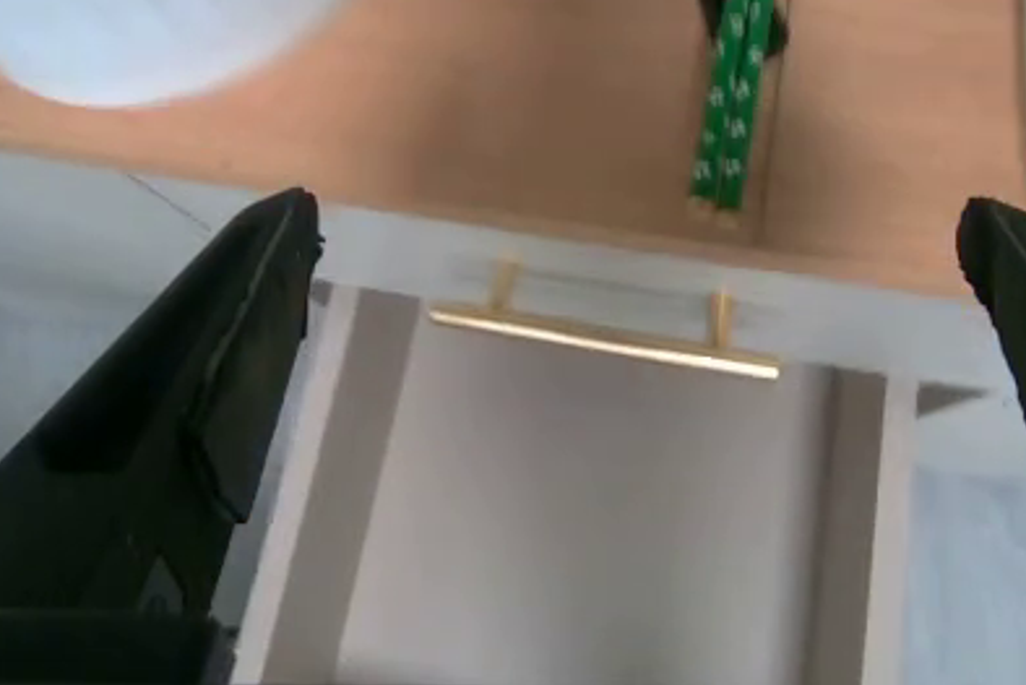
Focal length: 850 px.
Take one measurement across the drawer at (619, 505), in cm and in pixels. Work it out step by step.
Physical size ~ 34.7 cm
Edges: (280, 484), (904, 523)
Size in the image = sqrt((904 - 280)**2 + (523 - 484)**2) = 625 px
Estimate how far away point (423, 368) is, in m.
0.63
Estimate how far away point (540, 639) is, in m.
0.58
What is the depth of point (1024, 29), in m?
0.23
